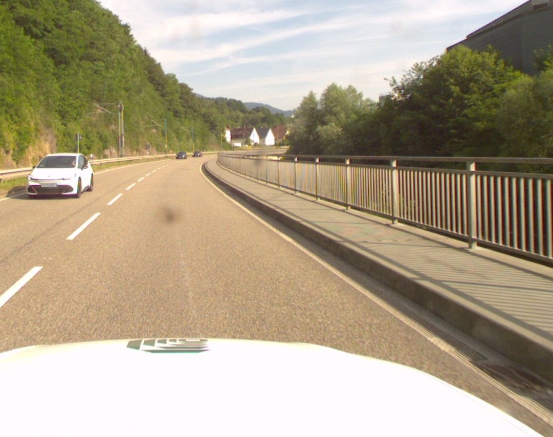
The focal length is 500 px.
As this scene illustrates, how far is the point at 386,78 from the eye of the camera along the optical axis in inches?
2648

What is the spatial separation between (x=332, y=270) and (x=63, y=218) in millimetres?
6947

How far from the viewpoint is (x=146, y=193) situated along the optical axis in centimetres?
1794

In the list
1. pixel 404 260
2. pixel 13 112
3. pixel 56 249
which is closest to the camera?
pixel 404 260

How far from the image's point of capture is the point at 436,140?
2217 inches

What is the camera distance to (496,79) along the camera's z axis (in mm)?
51356

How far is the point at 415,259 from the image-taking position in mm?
6771

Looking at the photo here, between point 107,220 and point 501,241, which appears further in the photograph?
point 107,220

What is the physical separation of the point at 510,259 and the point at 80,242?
609cm

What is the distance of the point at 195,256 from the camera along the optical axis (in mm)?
7379

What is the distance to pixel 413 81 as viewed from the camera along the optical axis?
6735cm

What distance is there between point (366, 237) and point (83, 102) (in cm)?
6672

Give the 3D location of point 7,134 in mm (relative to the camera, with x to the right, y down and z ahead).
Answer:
(-24843, -7395, 41155)

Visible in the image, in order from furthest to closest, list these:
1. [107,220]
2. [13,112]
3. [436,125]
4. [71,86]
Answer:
[71,86]
[436,125]
[13,112]
[107,220]

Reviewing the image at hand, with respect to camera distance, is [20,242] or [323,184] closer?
[20,242]

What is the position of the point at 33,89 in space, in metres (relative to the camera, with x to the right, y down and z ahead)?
(-25.84, -13.24, 47.51)

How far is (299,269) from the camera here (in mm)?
6802

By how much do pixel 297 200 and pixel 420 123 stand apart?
46803 millimetres

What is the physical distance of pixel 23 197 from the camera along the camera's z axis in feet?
51.6

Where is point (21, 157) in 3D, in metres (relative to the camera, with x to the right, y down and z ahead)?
(-24.26, -5.45, 42.92)

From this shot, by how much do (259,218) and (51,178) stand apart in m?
8.69

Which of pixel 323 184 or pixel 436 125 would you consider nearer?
pixel 323 184

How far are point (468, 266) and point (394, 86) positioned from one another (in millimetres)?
66002
